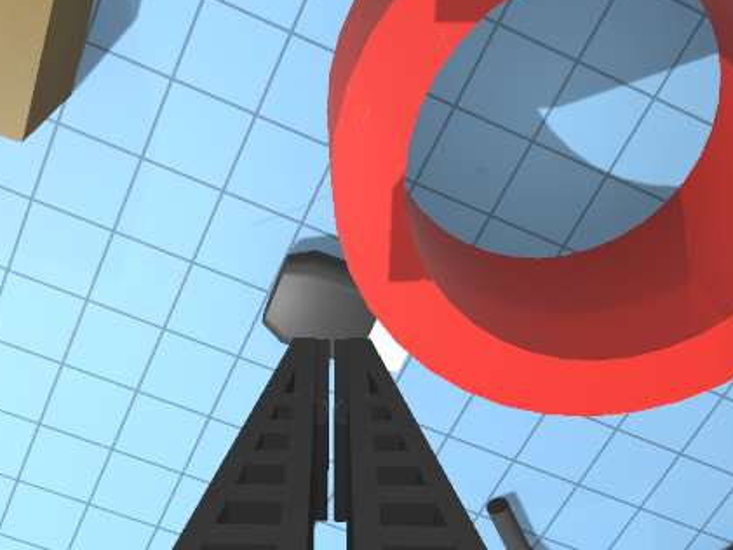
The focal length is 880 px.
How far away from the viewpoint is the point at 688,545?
0.26m

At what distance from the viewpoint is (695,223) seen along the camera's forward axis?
0.648 ft

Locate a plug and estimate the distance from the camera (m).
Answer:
(324, 307), 0.207 m

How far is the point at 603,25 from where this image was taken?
7.59 inches

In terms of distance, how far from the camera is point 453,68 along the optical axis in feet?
0.64

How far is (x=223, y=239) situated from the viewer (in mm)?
210

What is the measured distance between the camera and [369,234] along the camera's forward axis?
159mm

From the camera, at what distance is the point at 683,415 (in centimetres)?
23.9

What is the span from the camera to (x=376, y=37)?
14.4cm
